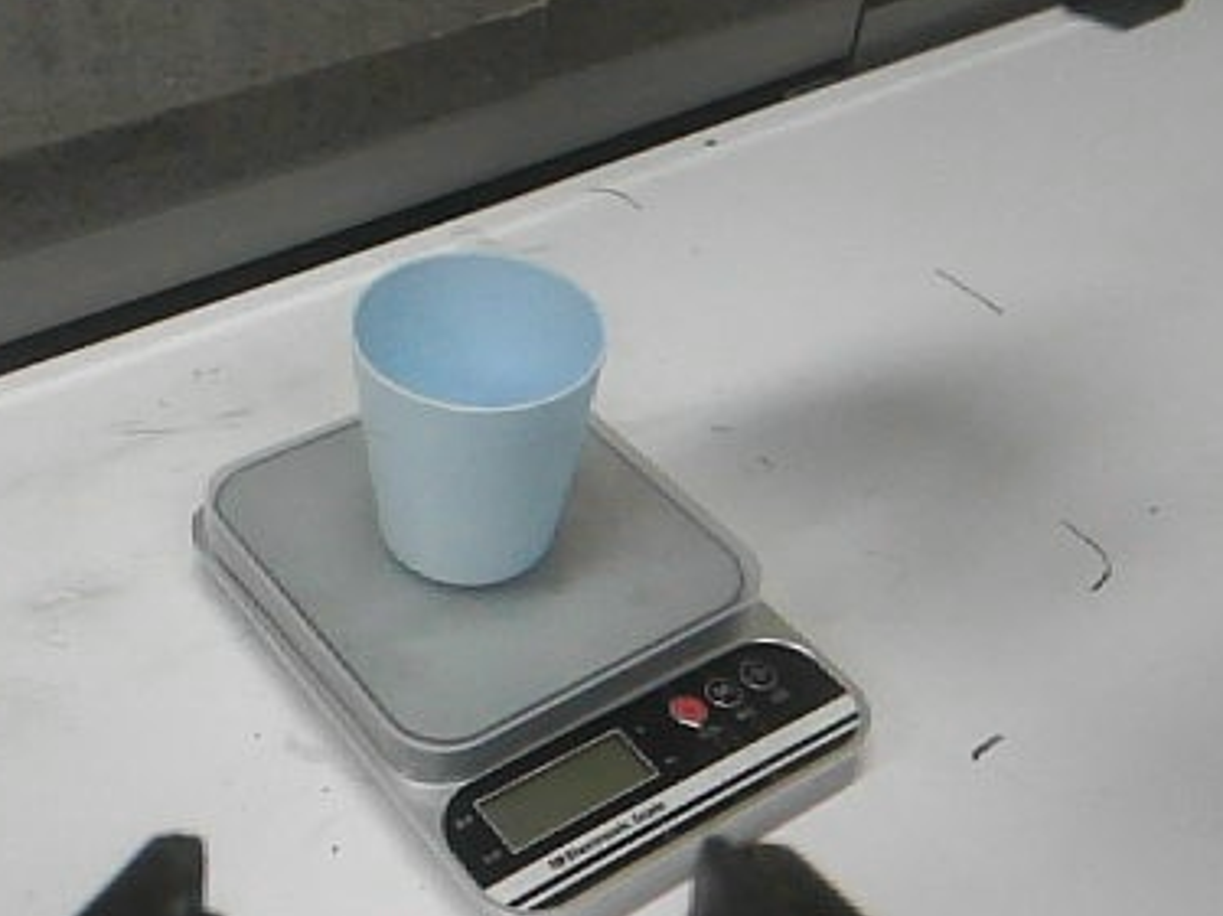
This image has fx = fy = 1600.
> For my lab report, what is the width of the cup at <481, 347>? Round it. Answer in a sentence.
The physical width of the cup at <481, 347> comes out to 7 centimetres.
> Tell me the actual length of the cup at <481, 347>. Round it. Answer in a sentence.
The length of the cup at <481, 347> is about 10 centimetres.
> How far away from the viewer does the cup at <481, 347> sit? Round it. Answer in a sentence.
Relative to the camera, the cup at <481, 347> sits at a depth of 50 centimetres.
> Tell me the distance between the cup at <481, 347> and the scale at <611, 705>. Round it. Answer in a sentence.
The actual distance between the cup at <481, 347> and the scale at <611, 705> is close to 12 centimetres.
